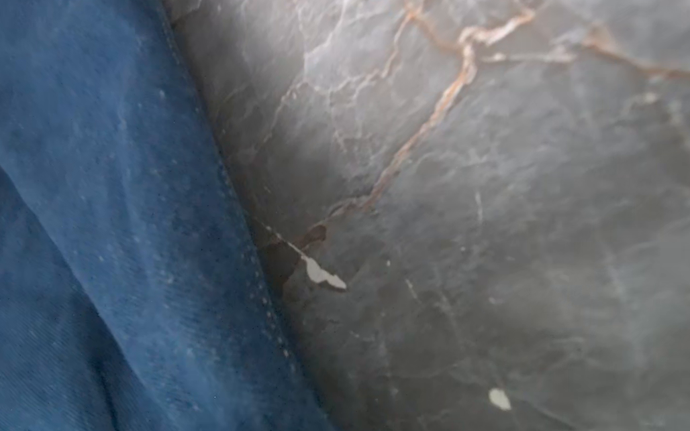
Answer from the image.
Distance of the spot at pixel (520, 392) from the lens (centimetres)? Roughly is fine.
9
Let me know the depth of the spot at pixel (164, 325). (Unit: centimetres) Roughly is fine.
14
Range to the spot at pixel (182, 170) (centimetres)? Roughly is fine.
14
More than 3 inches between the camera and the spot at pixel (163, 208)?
yes
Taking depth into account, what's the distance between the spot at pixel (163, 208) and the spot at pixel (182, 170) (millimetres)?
12
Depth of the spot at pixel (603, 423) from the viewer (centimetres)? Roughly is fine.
8
